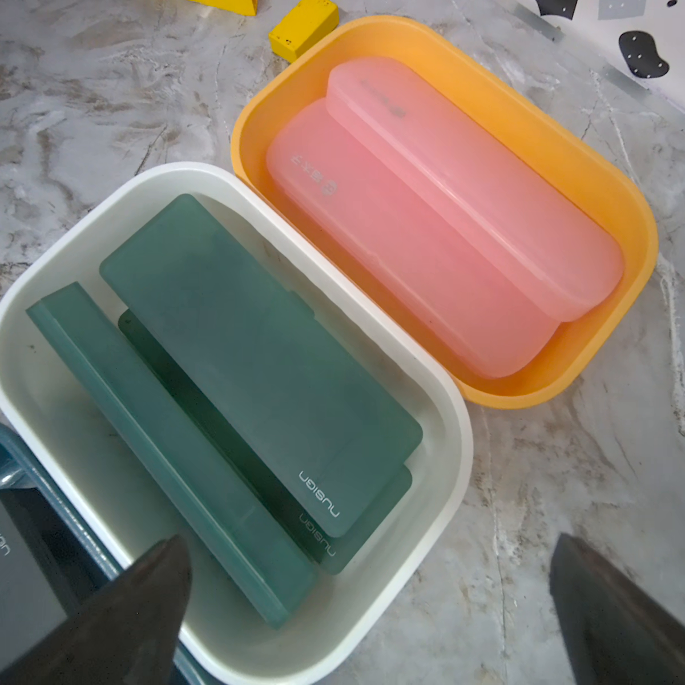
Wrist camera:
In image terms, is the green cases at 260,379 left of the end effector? yep
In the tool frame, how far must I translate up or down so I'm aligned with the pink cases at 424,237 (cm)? up by 3 centimeters
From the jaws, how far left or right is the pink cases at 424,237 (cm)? right by 3 centimeters
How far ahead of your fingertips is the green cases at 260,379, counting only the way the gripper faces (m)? 0.11 meters
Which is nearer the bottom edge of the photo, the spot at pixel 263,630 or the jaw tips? the spot at pixel 263,630
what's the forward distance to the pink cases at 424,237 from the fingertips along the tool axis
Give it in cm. 18 centimeters
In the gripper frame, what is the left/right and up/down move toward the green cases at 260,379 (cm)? left by 6 centimeters; down by 2 centimeters
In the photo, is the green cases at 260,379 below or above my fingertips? above
